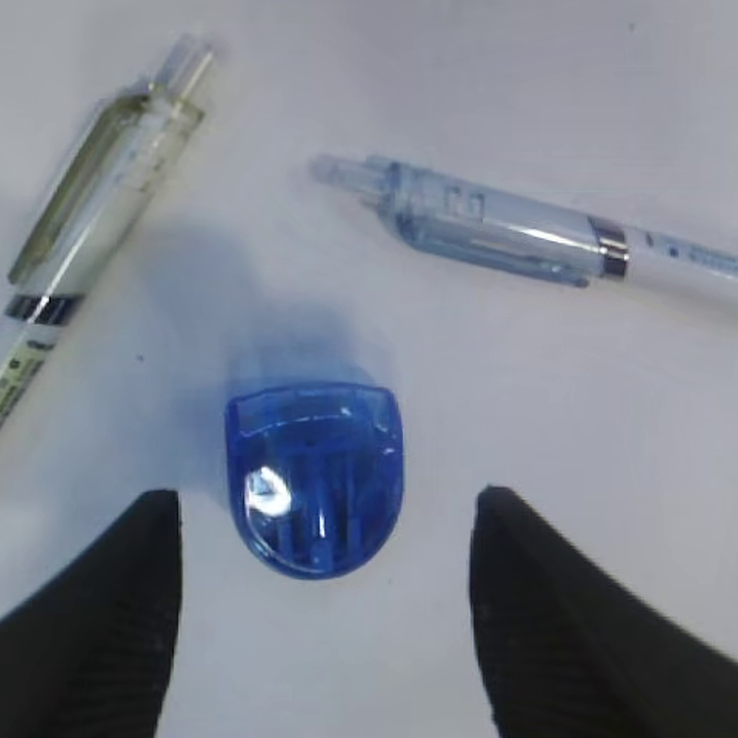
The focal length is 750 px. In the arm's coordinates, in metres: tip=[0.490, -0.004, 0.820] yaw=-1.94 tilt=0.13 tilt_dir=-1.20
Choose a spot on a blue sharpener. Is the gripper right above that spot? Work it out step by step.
Blue sharpener: at (312, 478)
Going straight down, the gripper lands at: (309, 457)
Offset right in the image ≈ 0.001 m
Offset up in the image ≈ -0.004 m
Image right, in the arm's axes = (cos(yaw), sin(yaw)) = (cos(-1.94), sin(-1.94)) = (-0.361, -0.933)
Image up, in the arm's axes = (-sin(yaw), cos(yaw)) = (0.933, -0.361)
Move = offset right · image right + offset up · image up = 0.001 · (-0.361, -0.933) + (-0.004) · (0.933, -0.361) = (-0.004, 0.001) m
New position = tip + move = (0.490, -0.004) + (-0.004, 0.001) = (0.486, -0.003) m
Distance to move = √((-0.004)² + 0.001²) = 0.004 m
Lined up (within 0.02 m)? 0.004 < 0.02, so yes
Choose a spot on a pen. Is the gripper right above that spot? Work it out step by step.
Pen: at (22, 342)
Going straight down, the gripper lands at: (309, 457)
Offset right in the image ≈ -0.055 m
Offset up in the image ≈ 0.024 m
Image right, in the arm's axes = (cos(yaw), sin(yaw)) = (cos(-1.94), sin(-1.94)) = (-0.361, -0.933)
Image up, in the arm's axes = (-sin(yaw), cos(yaw)) = (0.933, -0.361)
Move = offset right · image right + offset up · image up = -0.055 · (-0.361, -0.933) + 0.024 · (0.933, -0.361) = (0.042, 0.043) m
New position = tip + move = (0.490, -0.004) + (0.042, 0.043) = (0.532, 0.039) m
Distance to move = √(0.042² + 0.043²) = 0.060 m
Lined up (within 0.02 m)? 0.060 ≥ 0.02, so no
